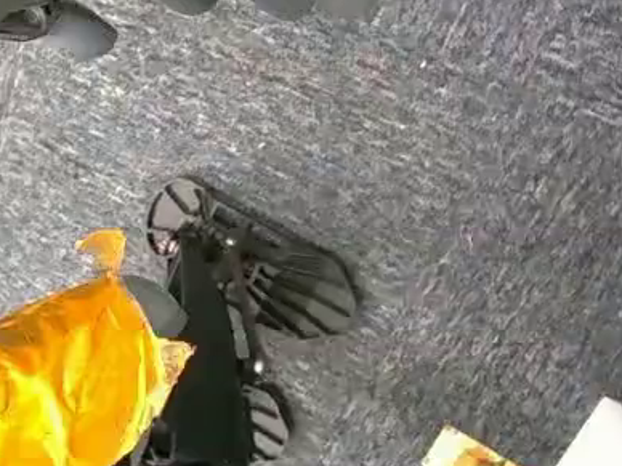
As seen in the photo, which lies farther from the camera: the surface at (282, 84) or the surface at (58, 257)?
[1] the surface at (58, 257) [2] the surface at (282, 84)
[1]
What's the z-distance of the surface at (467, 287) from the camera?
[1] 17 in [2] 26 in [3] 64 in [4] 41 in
[2]
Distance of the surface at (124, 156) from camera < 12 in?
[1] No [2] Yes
[1]
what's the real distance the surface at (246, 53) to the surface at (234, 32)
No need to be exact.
1 in.
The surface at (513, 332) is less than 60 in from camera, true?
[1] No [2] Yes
[2]
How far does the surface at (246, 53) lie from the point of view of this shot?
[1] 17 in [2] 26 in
[2]
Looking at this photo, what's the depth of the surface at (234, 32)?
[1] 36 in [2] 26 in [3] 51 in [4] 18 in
[2]
